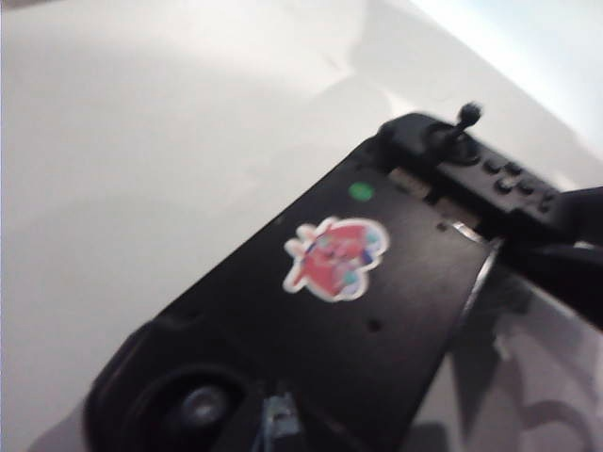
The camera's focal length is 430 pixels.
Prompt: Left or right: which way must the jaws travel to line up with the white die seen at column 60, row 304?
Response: No white die in view, so I can't say.

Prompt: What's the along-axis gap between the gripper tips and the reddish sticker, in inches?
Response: 2.8 in more.

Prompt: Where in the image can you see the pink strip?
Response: This photo doesn't show any pink strip.

